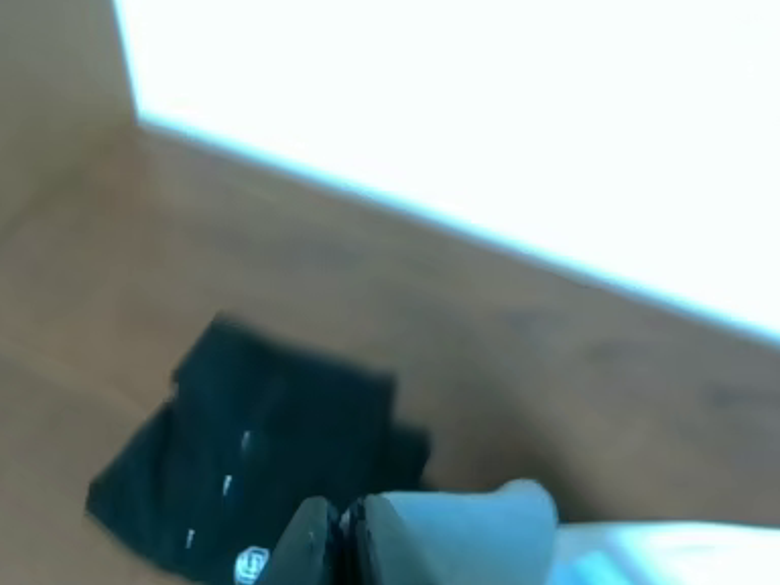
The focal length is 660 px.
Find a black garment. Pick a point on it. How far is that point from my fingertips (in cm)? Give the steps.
Where the fingertips would meet: pixel (339, 531), depth ≈ 9.5 cm
Black garment: pixel (271, 435), depth ≈ 51.1 cm
Ahead = object depth - fingertip depth = 51.1 - 9.5 = 41.6 cm
Right of the fingertips ≈ -5.7 cm
Down from the fingertips ≈ 7.3 cm
Total distance = √(ahead² + right² + down²) = √(41.6² + (-5.7)² + 7.3²) = 42.6 cm
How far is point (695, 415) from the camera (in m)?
0.597
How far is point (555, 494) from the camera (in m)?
0.543
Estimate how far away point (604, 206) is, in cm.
64.1
